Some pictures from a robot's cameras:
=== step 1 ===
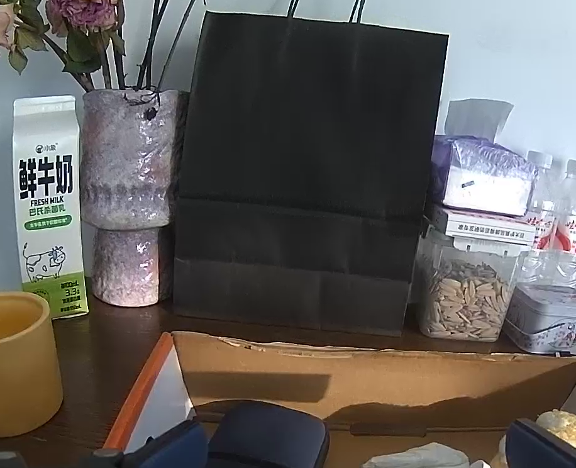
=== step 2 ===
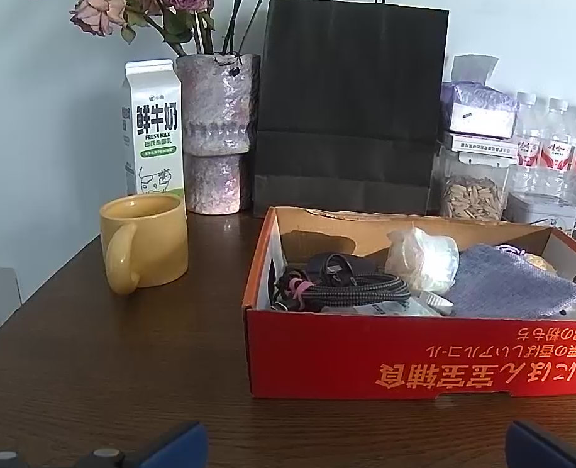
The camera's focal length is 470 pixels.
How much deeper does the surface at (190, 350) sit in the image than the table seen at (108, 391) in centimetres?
Roughly 5.2 cm
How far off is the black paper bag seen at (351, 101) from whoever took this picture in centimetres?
Roughly 64.9 cm
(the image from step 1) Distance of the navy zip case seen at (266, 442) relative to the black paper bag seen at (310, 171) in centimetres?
Roughly 28.7 cm
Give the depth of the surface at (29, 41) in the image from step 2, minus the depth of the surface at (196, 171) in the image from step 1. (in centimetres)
27.2 cm
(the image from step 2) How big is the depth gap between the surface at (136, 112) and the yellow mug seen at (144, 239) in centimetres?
Roughly 14.2 cm
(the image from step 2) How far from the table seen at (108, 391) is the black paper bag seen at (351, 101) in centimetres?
Roughly 49.8 cm
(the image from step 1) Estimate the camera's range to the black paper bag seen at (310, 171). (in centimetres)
Roughly 47.9 cm
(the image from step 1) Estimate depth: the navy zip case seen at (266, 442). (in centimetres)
Roughly 26.8 cm
